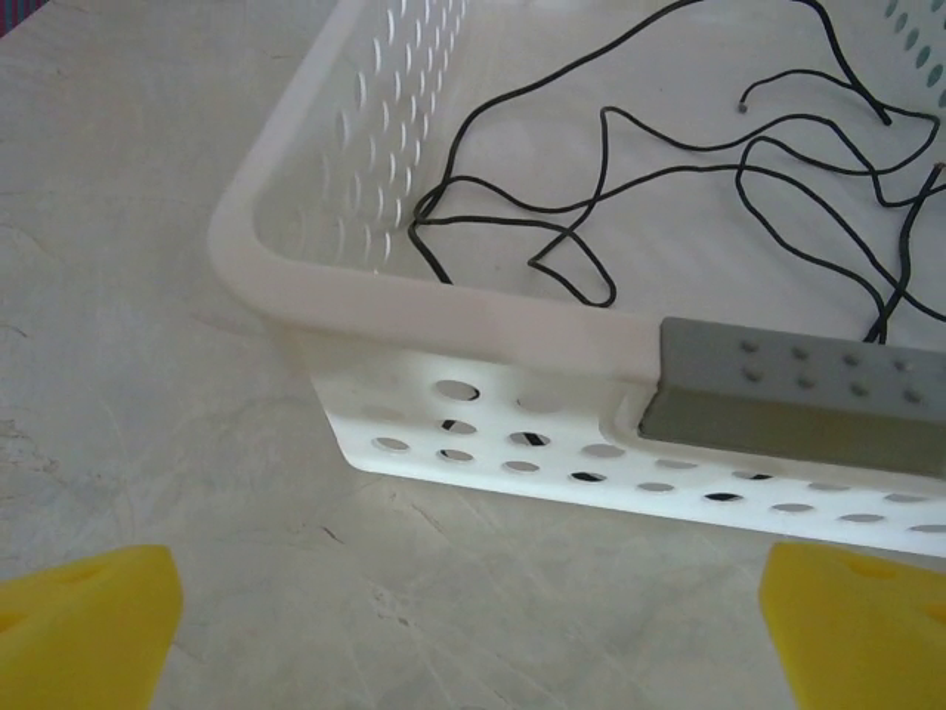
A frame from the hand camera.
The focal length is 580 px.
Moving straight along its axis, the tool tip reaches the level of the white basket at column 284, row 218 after 3.9 cm.
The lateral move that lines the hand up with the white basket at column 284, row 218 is 3.4 cm left.
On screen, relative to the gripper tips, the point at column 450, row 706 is lower.
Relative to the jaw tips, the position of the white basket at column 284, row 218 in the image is higher.
